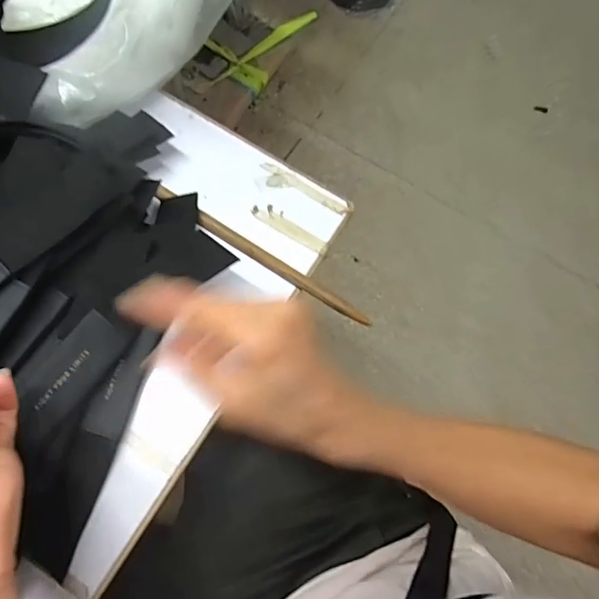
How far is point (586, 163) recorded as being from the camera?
62.76 inches

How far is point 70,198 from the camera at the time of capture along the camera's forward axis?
1.114 ft

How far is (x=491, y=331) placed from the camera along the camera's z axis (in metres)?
1.26

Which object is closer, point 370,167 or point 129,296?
point 129,296

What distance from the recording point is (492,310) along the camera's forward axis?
1275 mm

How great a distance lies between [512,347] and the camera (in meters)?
1.25

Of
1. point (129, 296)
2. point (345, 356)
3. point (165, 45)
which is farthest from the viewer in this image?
point (345, 356)

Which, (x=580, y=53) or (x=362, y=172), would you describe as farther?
(x=580, y=53)

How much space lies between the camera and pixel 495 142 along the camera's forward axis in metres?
1.58

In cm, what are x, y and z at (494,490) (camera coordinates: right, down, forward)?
(10.9, 11.0, 30.5)

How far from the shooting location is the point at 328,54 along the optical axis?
1448 millimetres

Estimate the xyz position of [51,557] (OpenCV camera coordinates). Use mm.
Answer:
(-178, 183, 326)

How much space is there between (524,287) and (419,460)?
111.3 centimetres

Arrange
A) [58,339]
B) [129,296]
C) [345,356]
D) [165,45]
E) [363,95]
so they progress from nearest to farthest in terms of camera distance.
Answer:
1. [129,296]
2. [58,339]
3. [165,45]
4. [345,356]
5. [363,95]

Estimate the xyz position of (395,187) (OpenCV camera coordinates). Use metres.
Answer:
(0.237, -0.292, 1.299)

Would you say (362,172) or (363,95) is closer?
(362,172)

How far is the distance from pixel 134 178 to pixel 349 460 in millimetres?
262

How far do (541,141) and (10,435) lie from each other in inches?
65.51

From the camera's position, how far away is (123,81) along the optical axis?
1.291ft

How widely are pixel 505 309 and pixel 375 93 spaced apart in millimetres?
695

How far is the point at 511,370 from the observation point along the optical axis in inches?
48.69

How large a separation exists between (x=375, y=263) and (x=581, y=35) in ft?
3.50

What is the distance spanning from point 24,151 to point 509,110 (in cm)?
152.2
